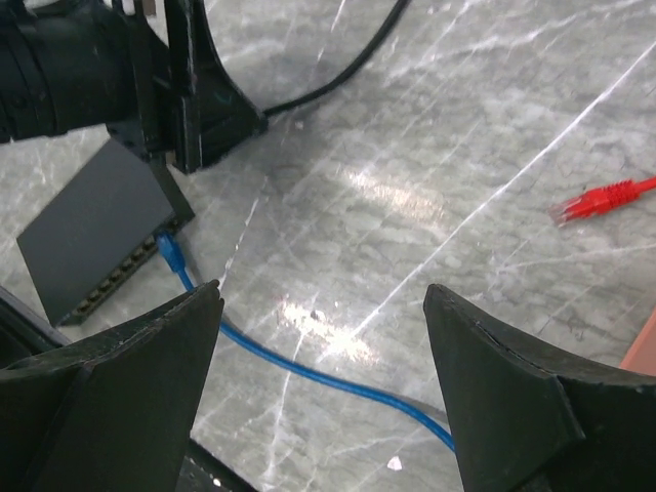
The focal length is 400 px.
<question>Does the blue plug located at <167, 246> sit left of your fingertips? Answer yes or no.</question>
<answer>yes</answer>
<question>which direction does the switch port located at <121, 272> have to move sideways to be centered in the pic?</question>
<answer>right</answer>
